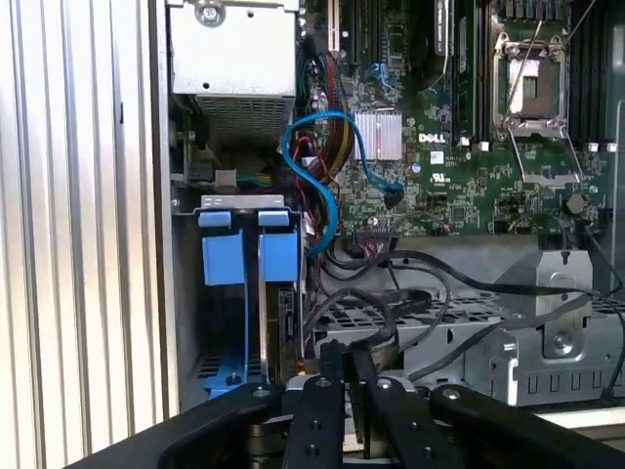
Question: depth of pixel (502, 291)
(in m) Round it.
Answer: About 0.32 metres

Question: Give me the depth of pixel (128, 52). (in m) Round it.
Answer: About 0.34 metres

Question: Please tell me the depth of pixel (500, 428) as seen from the camera. (in m) Round it.
Answer: About 0.09 metres

Question: Which one is closer up, pixel (395, 158) or pixel (267, 247)?
Answer: Pixel (267, 247)

Question: Calculate the distance from pixel (395, 158) to pixel (427, 306). (in m) Round it.
Answer: About 0.14 metres

